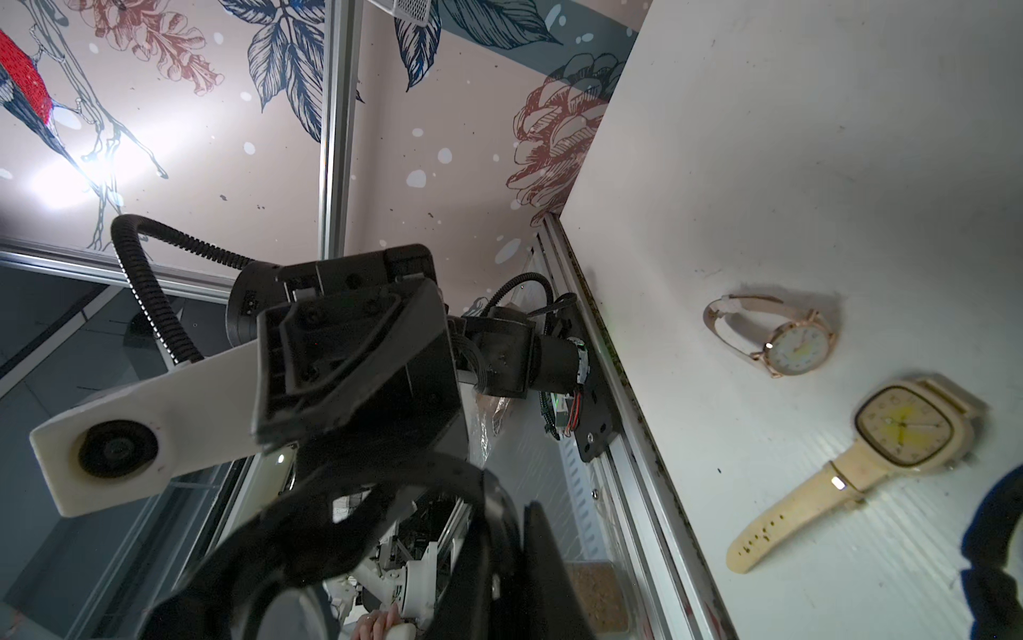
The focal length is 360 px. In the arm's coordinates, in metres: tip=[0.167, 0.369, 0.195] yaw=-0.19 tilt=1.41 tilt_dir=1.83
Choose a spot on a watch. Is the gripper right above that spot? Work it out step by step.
Watch: at (797, 348)
Spot straight below the gripper: (936, 554)
Error right in the picture: about -0.001 m
Error up in the picture: about 0.089 m
Picture right, in the arm's axes = (cos(yaw), sin(yaw)) = (cos(-0.19), sin(-0.19)) = (0.982, -0.189)
Picture up, in the arm's axes = (-sin(yaw), cos(yaw)) = (0.189, 0.982)
Move = error right * picture right + error up * picture up = -0.001 * (0.982, -0.189) + 0.089 * (0.189, 0.982) = (0.016, 0.088) m
Goal = tip + move = (0.167, 0.369) + (0.016, 0.088) = (0.183, 0.457) m
Distance to move = sqrt(0.016^2 + 0.088^2) = 0.089 m
Lined up (within 0.02 m)? 0.089 >= 0.02, so no
